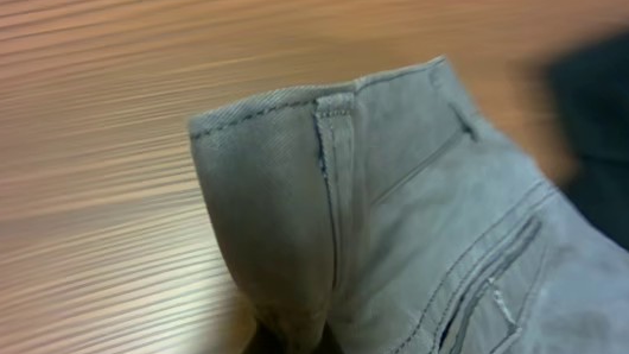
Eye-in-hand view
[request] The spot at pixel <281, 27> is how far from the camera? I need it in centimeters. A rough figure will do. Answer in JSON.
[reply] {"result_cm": 28}
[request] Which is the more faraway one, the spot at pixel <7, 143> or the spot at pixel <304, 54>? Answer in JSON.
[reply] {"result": "spot at pixel <304, 54>"}
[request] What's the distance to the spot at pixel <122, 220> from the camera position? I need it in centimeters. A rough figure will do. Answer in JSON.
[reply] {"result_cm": 22}
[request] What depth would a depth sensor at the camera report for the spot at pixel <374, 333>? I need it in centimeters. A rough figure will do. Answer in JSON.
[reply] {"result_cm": 21}
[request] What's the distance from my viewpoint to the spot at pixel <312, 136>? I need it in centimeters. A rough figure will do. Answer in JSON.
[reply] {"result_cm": 23}
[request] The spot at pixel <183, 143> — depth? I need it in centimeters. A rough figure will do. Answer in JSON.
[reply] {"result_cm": 24}
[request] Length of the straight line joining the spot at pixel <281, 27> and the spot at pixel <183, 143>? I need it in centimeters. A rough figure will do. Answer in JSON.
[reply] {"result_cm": 11}
